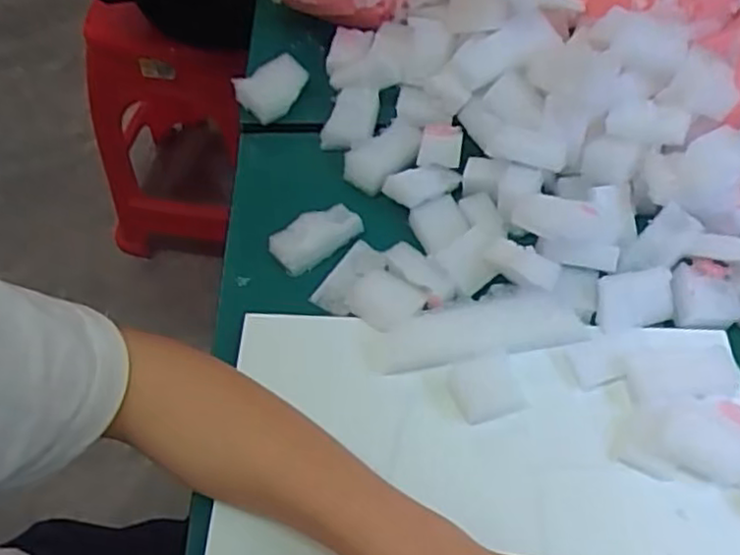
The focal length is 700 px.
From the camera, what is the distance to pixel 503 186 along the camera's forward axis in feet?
1.55

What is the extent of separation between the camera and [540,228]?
42.8cm

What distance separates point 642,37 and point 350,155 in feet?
0.70

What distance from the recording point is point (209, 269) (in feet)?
4.67

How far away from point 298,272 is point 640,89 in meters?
0.26

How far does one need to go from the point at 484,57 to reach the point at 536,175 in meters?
0.10

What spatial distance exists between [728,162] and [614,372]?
152 mm

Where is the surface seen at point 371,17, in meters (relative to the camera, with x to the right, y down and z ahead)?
(0.002, -0.217, 0.584)

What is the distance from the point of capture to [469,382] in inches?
16.12

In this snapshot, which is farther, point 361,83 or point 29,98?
point 29,98

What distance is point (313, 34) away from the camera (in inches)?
23.78

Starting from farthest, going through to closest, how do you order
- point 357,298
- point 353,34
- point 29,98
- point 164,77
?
point 29,98, point 164,77, point 353,34, point 357,298

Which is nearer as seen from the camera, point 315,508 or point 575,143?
point 315,508

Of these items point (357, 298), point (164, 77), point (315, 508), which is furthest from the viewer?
point (164, 77)

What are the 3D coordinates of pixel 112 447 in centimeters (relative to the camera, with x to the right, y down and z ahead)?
(-43.5, 28.7, 118.8)

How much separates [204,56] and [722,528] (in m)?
0.90

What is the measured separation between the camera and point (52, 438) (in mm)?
333

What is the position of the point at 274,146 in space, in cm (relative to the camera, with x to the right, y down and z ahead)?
(-7.4, -10.2, 54.6)

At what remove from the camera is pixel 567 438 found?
39.4 centimetres

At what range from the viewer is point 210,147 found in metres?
1.51

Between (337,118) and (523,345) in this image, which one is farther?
(337,118)

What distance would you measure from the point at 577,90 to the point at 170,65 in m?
0.75

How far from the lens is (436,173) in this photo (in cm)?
49.5
